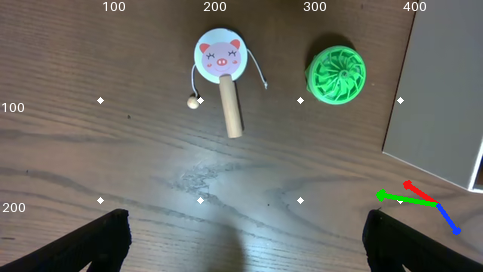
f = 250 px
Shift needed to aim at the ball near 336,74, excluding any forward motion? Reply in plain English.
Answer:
Needs 8.2cm to the right and 2.6cm up to point at the ball near 336,74.
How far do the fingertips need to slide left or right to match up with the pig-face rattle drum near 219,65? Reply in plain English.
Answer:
Should be 2.1cm to the left.
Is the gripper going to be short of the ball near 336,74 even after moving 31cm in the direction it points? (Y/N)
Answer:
N.
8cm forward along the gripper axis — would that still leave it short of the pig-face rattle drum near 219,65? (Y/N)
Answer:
Y.
